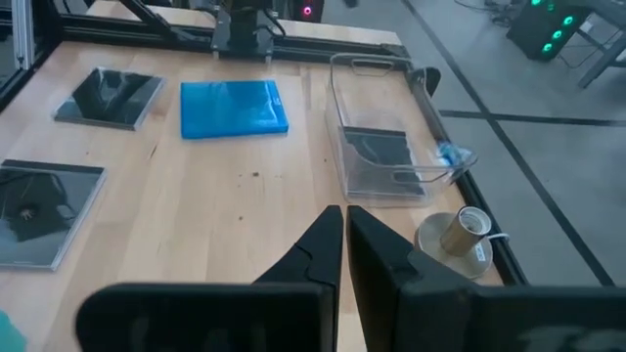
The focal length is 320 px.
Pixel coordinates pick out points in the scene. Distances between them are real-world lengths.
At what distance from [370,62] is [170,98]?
0.438 metres

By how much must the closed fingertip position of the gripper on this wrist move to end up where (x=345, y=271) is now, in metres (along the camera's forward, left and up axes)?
(0.287, -0.031, -0.104)

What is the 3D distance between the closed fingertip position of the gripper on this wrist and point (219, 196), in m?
0.358

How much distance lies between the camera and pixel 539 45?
3.033 metres

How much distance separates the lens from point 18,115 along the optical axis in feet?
1.551

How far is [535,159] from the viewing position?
207.9 centimetres

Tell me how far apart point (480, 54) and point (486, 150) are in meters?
1.425

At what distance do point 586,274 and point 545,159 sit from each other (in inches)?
32.73

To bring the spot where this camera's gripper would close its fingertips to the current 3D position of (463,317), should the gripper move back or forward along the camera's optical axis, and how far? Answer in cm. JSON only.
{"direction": "back", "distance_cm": 7.0}

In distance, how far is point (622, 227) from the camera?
1.797 metres

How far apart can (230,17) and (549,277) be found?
177.1 centimetres

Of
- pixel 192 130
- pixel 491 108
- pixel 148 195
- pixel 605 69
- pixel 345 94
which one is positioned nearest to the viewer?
pixel 148 195

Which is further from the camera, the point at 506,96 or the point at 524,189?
the point at 506,96

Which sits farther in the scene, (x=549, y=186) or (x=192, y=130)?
(x=549, y=186)

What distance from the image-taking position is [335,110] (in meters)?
0.525

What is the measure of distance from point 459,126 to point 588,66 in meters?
1.945

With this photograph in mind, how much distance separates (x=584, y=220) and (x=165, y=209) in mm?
2239

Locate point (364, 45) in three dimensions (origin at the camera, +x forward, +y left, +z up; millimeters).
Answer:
(759, -125, 310)

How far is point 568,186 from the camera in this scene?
195.7 cm

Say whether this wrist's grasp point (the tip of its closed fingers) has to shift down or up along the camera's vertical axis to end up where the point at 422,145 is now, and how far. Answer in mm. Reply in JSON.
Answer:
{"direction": "up", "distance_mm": 72}

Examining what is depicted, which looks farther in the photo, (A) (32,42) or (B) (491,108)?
(B) (491,108)

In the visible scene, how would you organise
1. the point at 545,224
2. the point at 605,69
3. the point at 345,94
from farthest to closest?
the point at 605,69 > the point at 545,224 > the point at 345,94

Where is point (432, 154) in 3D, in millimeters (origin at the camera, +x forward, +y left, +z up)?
(570, -218, 36)

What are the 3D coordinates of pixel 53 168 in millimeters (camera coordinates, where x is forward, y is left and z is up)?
(418, 347, 7)

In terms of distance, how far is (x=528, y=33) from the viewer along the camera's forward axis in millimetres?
3123

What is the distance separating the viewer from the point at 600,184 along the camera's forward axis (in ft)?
6.621

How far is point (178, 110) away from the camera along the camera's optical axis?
53.5 centimetres
